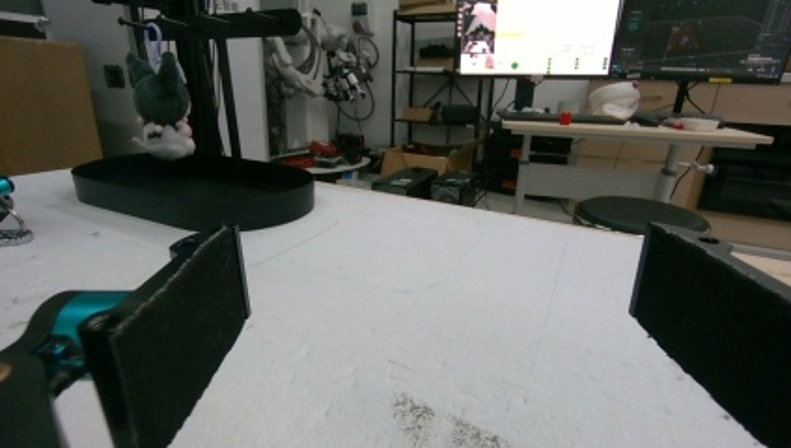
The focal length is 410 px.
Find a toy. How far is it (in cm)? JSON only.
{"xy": [161, 90], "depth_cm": 45.2}
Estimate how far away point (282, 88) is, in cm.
291.0
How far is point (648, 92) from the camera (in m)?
1.93
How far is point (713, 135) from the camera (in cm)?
120.0
